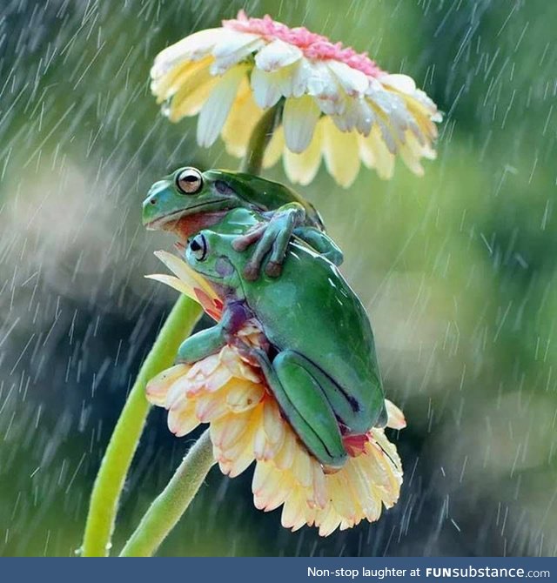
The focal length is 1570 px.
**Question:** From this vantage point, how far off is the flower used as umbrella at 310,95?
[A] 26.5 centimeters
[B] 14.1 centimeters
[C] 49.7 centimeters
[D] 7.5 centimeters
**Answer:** C

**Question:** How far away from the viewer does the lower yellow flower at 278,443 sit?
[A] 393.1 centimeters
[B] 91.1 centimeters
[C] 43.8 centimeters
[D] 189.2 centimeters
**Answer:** C

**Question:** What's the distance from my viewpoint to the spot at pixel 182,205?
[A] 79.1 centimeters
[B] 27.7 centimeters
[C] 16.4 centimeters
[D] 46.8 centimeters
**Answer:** D

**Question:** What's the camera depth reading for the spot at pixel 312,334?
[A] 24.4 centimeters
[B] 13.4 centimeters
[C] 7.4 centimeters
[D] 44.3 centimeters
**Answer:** D

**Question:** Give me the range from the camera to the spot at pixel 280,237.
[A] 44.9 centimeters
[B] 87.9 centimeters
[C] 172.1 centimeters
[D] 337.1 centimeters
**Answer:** A

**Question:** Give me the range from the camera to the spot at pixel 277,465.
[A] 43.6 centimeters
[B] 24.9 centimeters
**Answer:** A

